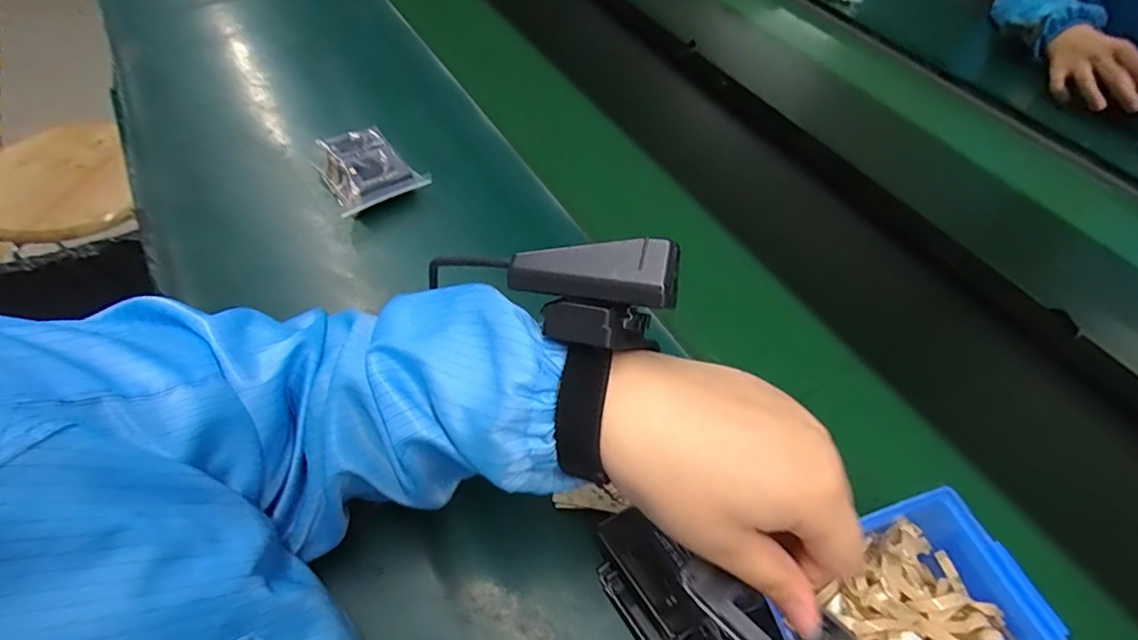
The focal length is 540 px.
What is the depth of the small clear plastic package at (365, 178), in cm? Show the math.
Endpoints: (341, 214), (430, 176)
Real size ~ 9.8 cm
Apparent size = sqrt((430 - 341)**2 + (214 - 176)**2) = 97 px
Distance = focal length * real size / apparent size = 540 * 9.8 / 97 = 54.6 cm
